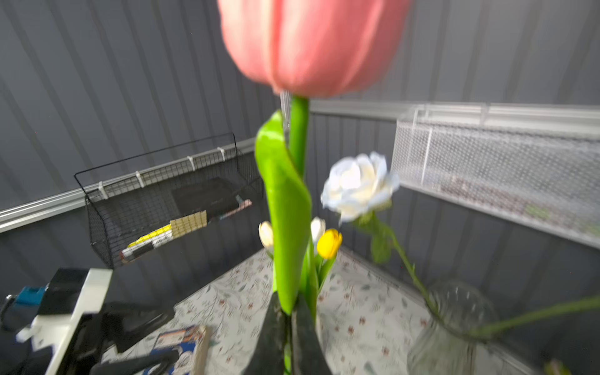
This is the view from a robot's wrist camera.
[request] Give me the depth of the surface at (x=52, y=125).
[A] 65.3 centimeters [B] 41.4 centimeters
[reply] [B]
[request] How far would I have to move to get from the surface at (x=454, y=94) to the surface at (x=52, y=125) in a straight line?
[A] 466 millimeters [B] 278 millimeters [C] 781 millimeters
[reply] [C]
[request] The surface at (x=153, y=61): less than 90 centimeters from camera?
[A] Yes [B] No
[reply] [A]
